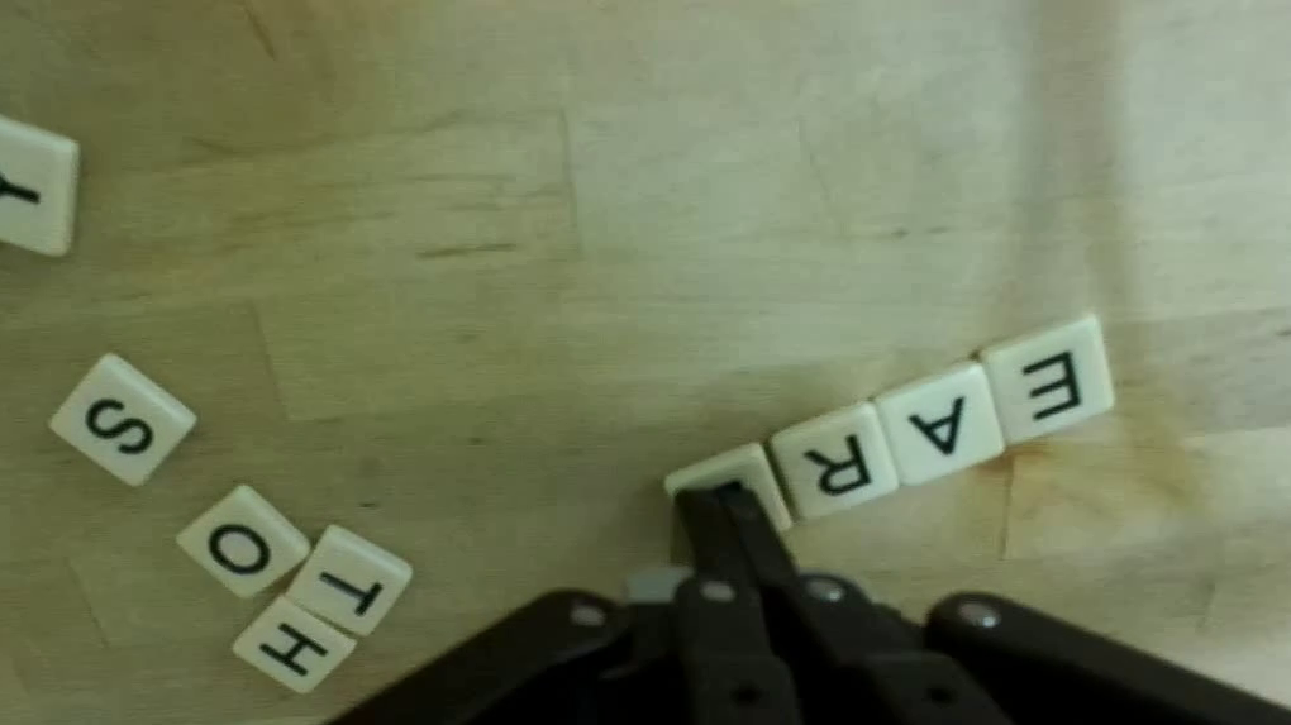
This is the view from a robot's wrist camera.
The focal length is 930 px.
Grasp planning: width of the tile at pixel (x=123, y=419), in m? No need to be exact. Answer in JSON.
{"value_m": 0.02}
